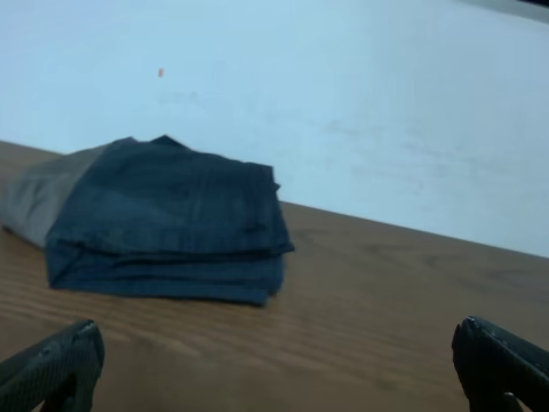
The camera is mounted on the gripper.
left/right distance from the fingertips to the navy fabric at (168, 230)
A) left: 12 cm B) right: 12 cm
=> A)
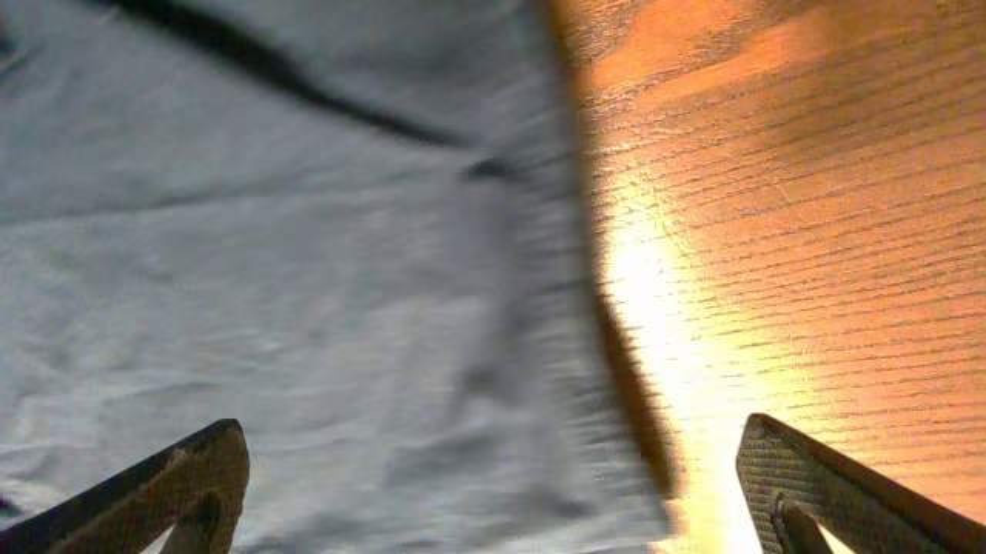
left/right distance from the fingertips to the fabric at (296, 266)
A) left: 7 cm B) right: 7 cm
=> A)
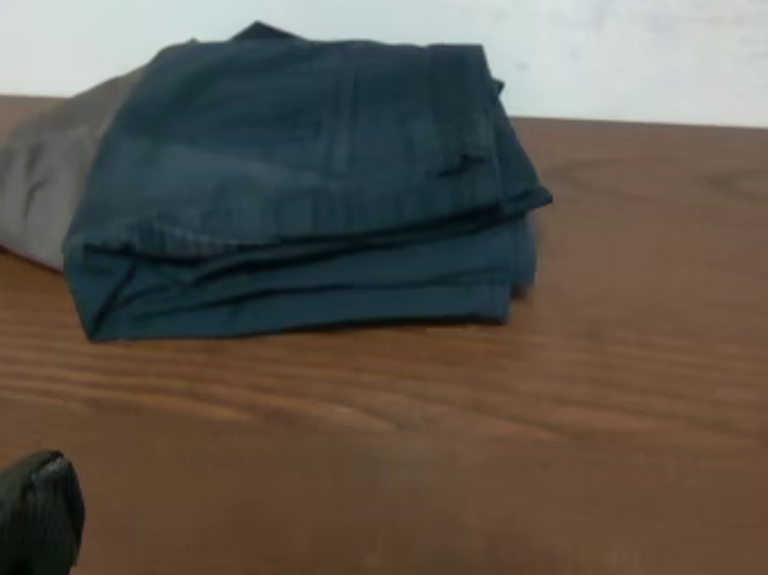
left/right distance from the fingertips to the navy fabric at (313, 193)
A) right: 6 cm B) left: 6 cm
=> B)
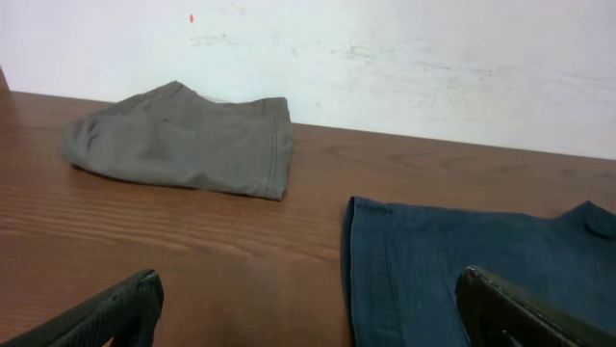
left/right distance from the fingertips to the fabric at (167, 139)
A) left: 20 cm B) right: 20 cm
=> A)
